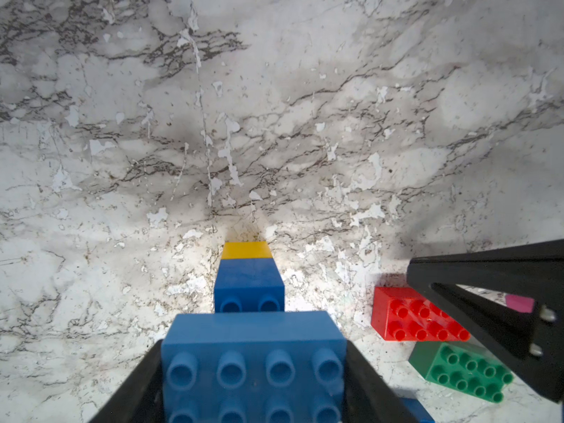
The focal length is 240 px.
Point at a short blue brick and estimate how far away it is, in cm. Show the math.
Position in the image: (249, 282)
Opposite edges: (214, 286), (283, 284)
Size in the image = √((283 - 214)² + (286 - 284)²) = 69 px
True size ≈ 3.1 cm
Depth = focal length · true size / size in the image = 240 · 3.1 / 69 = 10.8 cm
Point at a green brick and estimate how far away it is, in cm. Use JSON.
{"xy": [460, 366], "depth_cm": 18.1}
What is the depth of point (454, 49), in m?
0.169
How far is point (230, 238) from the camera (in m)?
0.182
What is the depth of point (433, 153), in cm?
17.9
